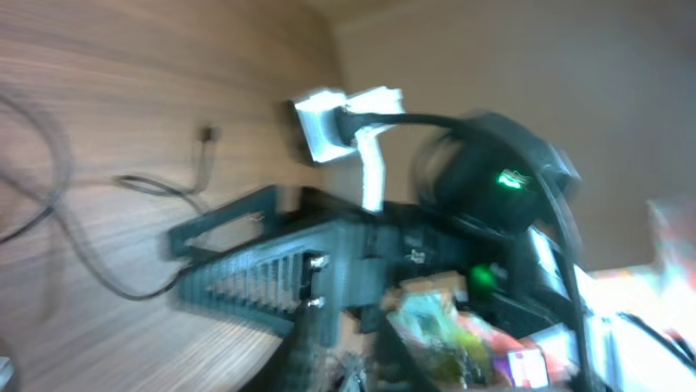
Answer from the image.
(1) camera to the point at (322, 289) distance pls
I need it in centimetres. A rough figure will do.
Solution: 17
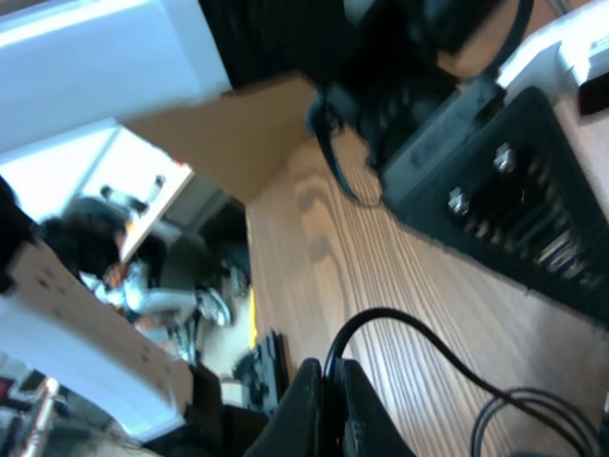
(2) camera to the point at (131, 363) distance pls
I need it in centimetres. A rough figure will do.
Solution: 34
